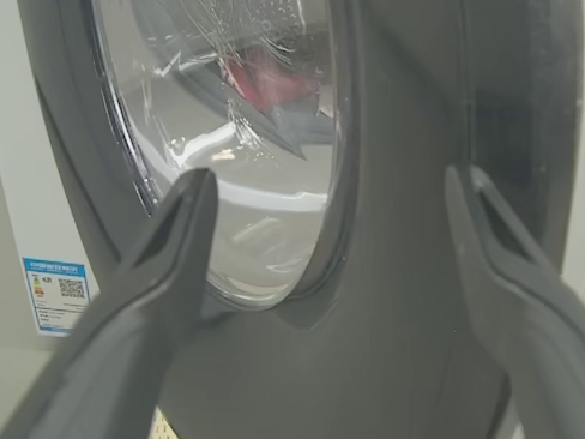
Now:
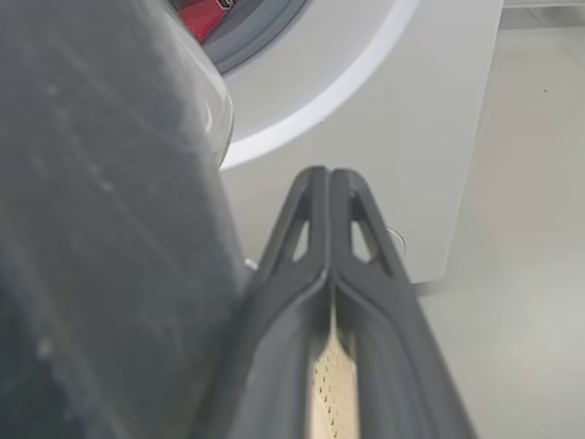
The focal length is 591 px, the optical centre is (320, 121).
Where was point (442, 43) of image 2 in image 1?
out of view
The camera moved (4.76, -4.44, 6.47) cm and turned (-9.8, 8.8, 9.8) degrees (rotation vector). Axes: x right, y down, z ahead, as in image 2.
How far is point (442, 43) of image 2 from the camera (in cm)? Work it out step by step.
Same point in image 1: out of view, so can't triangulate
Depth ≈ 44.8 cm
